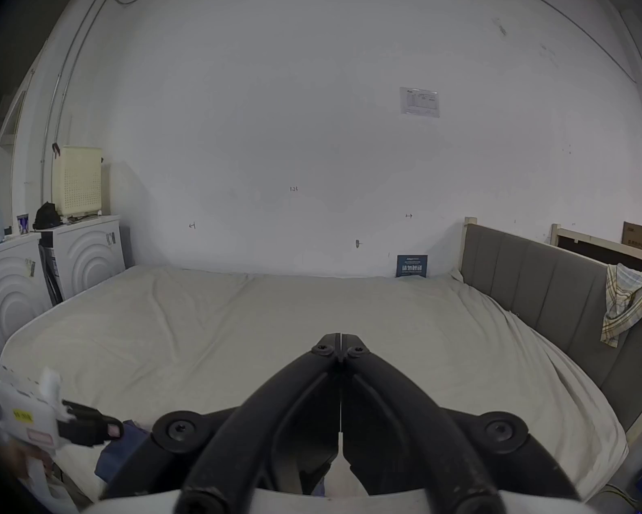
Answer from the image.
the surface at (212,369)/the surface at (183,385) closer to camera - The surface at (183,385).
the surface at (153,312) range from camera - 731 millimeters.
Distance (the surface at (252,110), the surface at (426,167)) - 1005 millimeters.
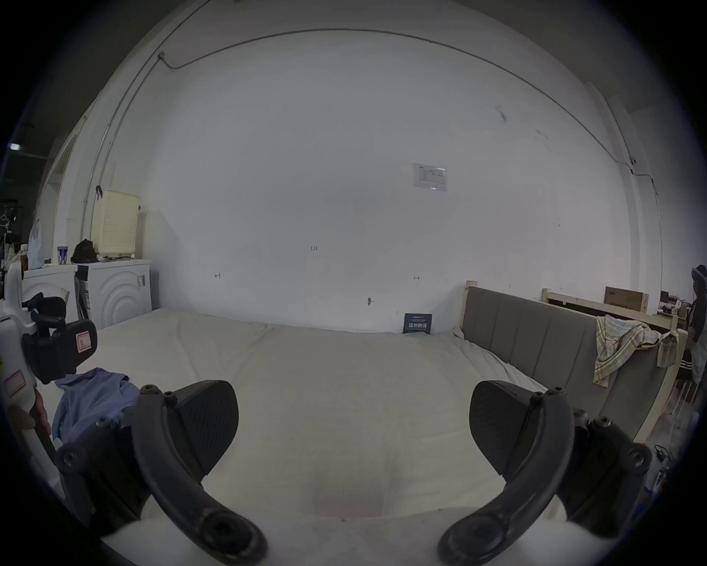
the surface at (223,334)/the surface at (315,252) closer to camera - The surface at (223,334).
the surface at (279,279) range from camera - 1188 millimeters.
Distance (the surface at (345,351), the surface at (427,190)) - 1035 millimeters.
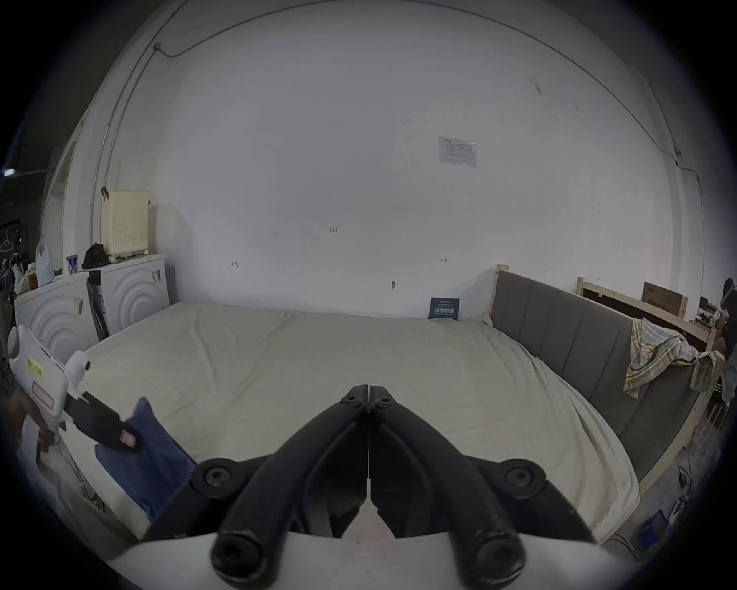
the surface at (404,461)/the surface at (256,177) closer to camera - The surface at (404,461).
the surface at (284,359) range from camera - 696 millimeters.
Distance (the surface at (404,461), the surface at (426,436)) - 12 millimeters.
